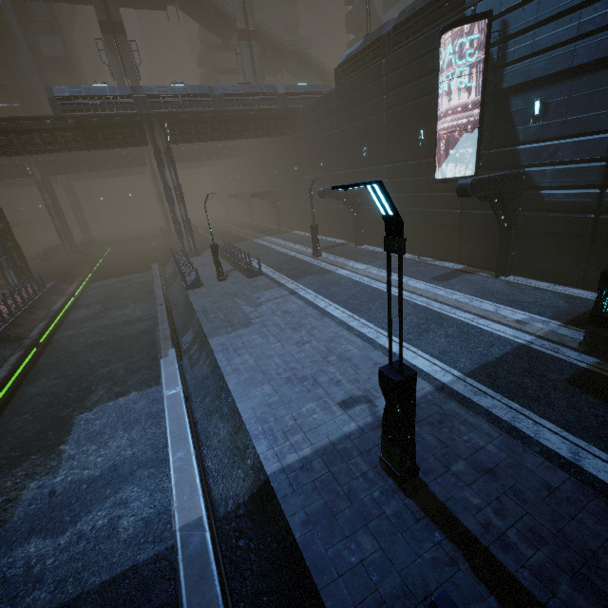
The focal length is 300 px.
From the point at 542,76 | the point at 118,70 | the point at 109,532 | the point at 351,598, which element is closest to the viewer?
the point at 351,598

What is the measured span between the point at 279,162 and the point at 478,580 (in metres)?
38.9

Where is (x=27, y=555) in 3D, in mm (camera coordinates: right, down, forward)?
(-6117, 5550, 6715)

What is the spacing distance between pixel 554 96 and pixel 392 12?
1247 inches

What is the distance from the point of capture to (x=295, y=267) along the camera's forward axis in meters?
21.8

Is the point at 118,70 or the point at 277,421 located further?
the point at 118,70

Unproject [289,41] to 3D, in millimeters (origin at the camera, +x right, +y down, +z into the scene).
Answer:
(-1886, -33644, 38938)

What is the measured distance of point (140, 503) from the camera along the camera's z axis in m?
7.54

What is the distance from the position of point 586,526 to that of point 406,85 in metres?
20.9

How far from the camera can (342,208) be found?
2720 centimetres

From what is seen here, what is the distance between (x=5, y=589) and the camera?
6.15 metres

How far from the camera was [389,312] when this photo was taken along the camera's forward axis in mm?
5020

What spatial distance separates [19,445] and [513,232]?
70.0 ft

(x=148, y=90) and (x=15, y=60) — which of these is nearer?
(x=148, y=90)

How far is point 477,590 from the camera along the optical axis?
441cm

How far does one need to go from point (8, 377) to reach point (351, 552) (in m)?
15.6

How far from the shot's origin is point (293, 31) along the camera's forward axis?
166ft

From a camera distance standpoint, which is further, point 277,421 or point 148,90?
point 148,90

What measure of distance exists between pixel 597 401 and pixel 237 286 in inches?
665

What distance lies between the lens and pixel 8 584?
20.4 ft

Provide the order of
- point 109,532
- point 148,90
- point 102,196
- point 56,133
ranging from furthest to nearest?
point 102,196 > point 148,90 > point 56,133 > point 109,532

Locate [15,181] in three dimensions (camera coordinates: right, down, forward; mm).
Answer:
(-45258, -19162, 47719)

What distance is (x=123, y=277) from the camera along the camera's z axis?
3031 cm
